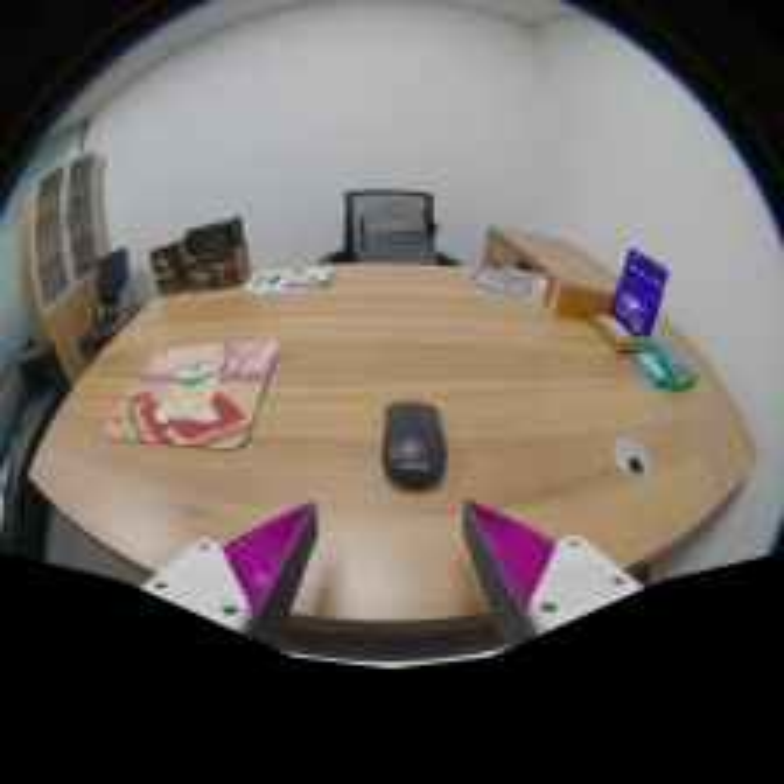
Q: Please work out how wide the dark mouse at (x=414, y=446) is.
A: 1 cm
B: 2 cm
C: 5 cm
A: C
Q: Guess how far the dark mouse at (x=414, y=446) is from the lens.
A: 77 cm
B: 27 cm
C: 16 cm
D: 46 cm
A: B
